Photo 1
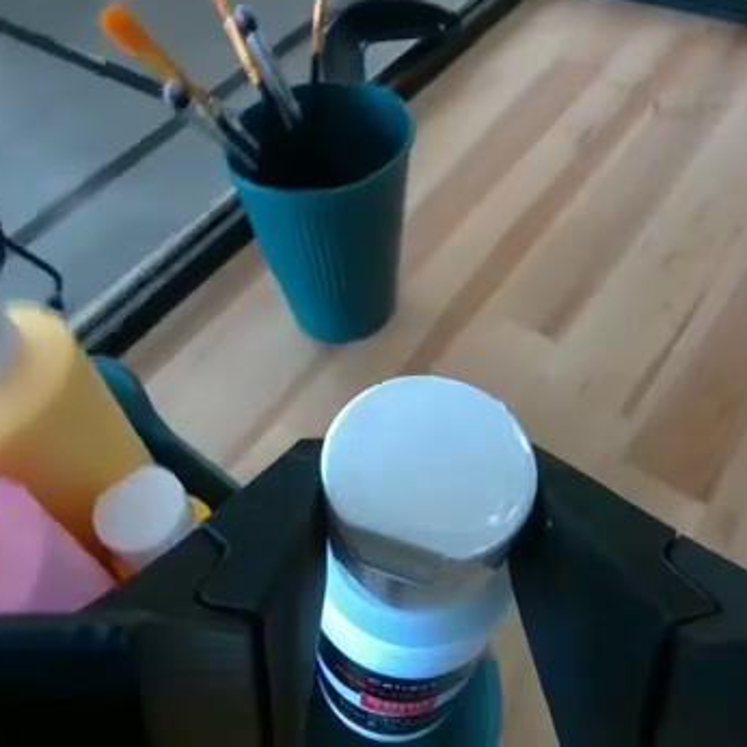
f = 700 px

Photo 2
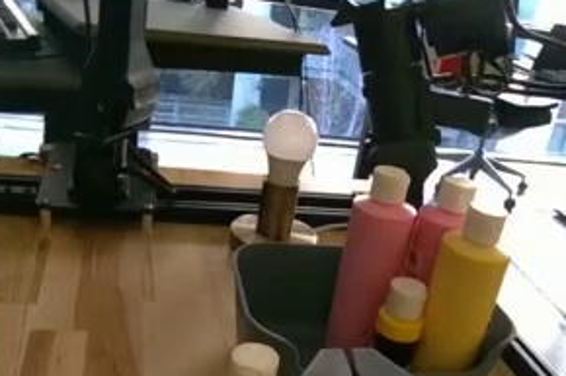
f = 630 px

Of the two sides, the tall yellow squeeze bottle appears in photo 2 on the right.
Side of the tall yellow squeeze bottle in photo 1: left.
